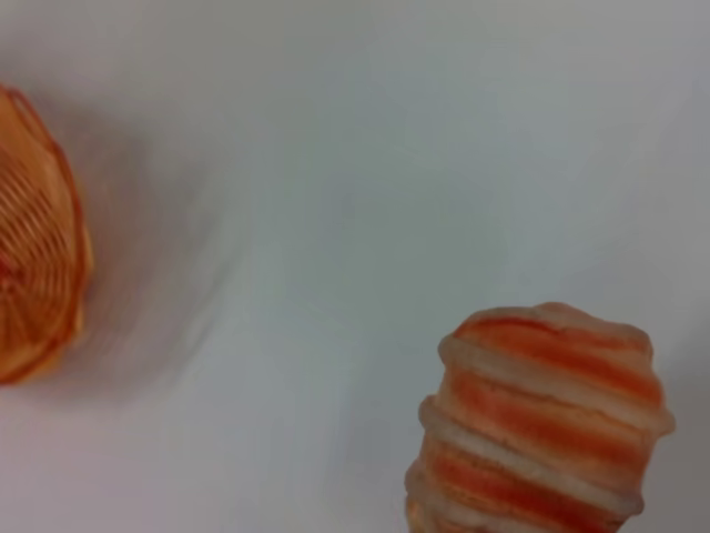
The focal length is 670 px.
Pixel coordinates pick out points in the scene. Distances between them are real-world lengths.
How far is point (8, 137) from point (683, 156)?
1.031 ft

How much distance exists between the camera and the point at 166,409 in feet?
1.006

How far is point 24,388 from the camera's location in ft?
1.053

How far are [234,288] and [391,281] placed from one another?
0.245ft

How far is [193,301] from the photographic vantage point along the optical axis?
0.319 meters

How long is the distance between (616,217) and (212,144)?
0.197 metres

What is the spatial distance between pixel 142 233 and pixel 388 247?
4.85 inches

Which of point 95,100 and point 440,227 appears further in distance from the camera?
point 95,100

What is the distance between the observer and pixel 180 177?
339 millimetres

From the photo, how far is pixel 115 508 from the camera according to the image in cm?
29.7

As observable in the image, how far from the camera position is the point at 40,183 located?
0.319 metres

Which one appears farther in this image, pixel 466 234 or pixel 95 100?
pixel 95 100

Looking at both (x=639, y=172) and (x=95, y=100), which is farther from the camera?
(x=95, y=100)

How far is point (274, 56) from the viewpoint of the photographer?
349 millimetres

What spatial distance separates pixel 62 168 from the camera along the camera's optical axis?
0.300 metres

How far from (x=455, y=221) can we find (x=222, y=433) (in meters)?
0.142

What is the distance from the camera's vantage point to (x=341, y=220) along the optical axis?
0.319 m

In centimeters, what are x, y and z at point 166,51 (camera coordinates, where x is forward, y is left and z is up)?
(36.1, 10.4, 11.5)

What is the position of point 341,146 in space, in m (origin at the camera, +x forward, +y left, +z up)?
(0.330, 0.010, 0.060)

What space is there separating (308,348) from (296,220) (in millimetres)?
63

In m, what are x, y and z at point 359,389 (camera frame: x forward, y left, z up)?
(0.295, 0.001, -0.053)
